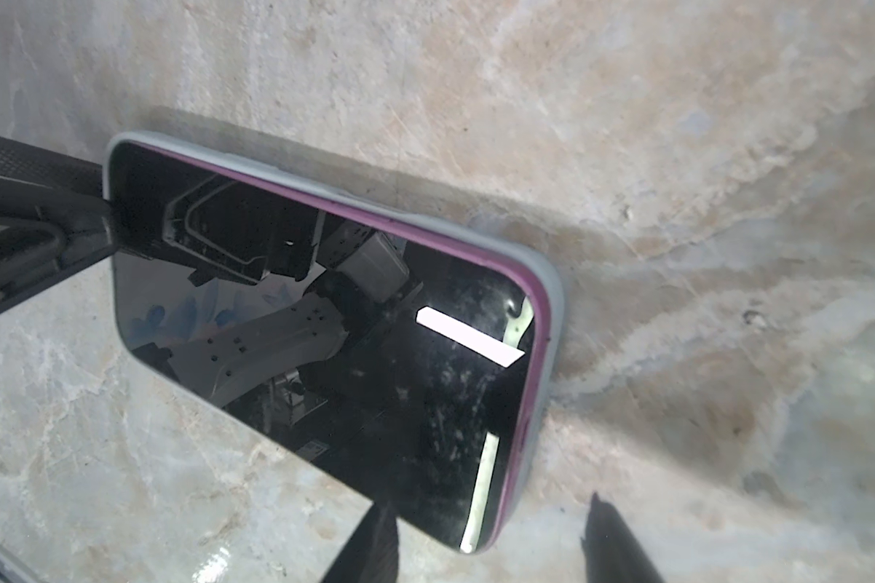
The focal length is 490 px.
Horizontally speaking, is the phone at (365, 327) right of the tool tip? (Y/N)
N

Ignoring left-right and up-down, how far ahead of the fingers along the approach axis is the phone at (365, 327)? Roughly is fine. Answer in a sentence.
The gripper's remaining advance to be level with the phone at (365, 327) is 4 cm.

